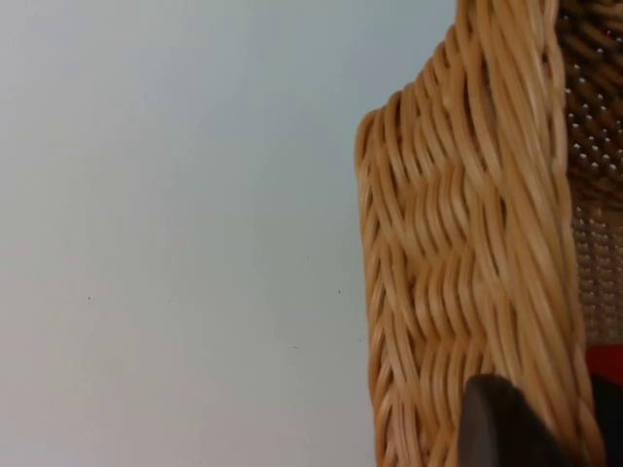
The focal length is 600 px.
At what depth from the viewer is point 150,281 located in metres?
0.283

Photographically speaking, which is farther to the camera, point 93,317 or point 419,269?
point 93,317

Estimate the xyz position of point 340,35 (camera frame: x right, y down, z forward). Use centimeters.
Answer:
(1.6, -13.7, 39.4)

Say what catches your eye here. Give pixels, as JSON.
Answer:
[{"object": "cube", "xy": [605, 363]}]

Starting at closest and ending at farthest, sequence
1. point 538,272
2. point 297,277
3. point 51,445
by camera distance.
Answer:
point 538,272 → point 51,445 → point 297,277

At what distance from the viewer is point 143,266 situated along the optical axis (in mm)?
284

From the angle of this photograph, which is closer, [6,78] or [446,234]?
[446,234]

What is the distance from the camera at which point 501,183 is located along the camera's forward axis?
124 millimetres

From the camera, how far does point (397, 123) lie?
0.562 ft

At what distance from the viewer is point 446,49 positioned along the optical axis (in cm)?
14.8

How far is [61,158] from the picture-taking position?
280 mm

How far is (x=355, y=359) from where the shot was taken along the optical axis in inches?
12.79

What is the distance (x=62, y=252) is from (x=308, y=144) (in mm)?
151

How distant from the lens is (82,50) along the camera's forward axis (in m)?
0.301

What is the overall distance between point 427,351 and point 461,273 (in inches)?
0.97

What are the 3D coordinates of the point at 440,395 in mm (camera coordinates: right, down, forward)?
(29, 35, 140)

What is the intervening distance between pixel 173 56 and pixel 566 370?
280 mm
